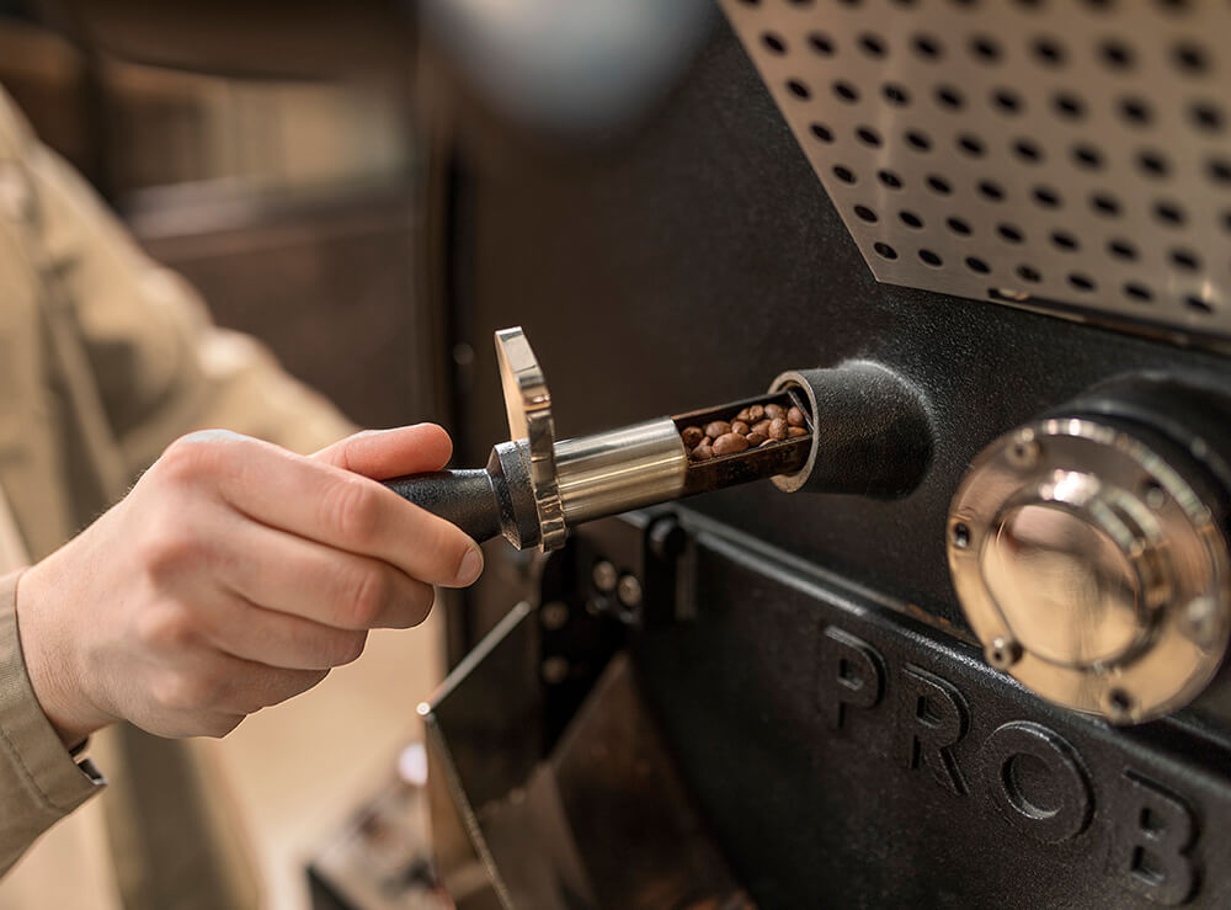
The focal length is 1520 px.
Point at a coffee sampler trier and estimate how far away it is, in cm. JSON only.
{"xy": [661, 461], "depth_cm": 46.0}
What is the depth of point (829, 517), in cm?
53.6
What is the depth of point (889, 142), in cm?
42.2
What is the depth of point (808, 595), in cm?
53.7
